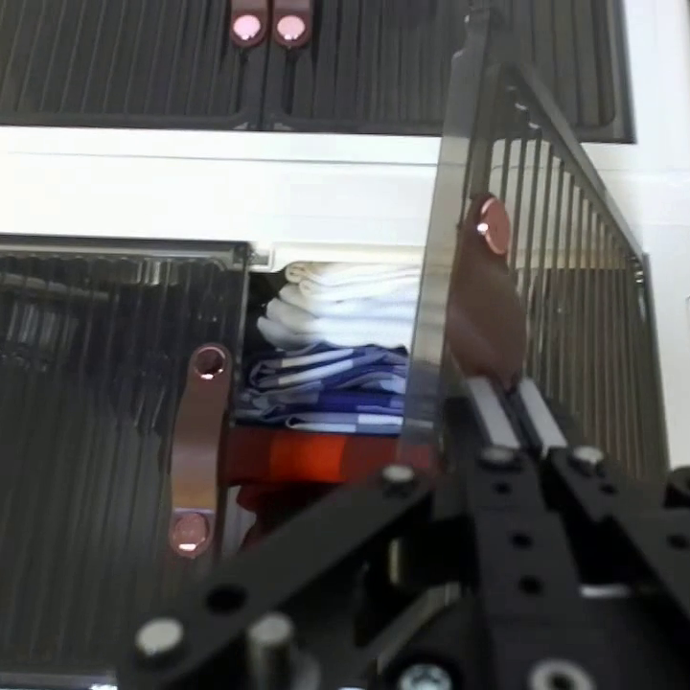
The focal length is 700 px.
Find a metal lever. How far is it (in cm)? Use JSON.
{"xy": [207, 386], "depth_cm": 30.9}
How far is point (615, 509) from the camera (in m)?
0.11
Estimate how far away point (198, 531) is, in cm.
29.6
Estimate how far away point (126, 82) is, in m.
0.42
